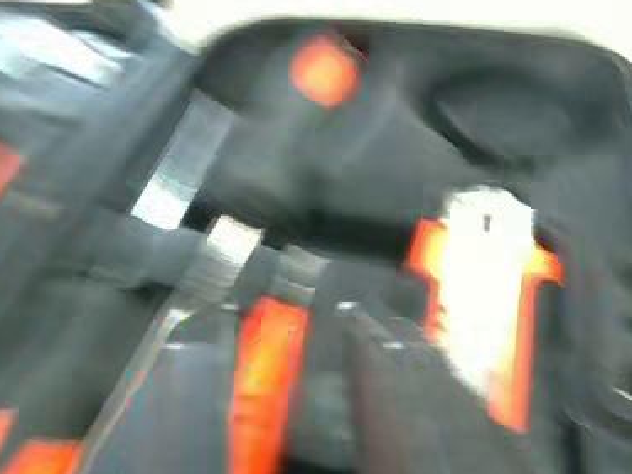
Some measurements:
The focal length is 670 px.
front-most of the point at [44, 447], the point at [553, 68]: point at [44, 447]
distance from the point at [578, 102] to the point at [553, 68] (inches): 0.5
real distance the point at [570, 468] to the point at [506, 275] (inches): 1.7
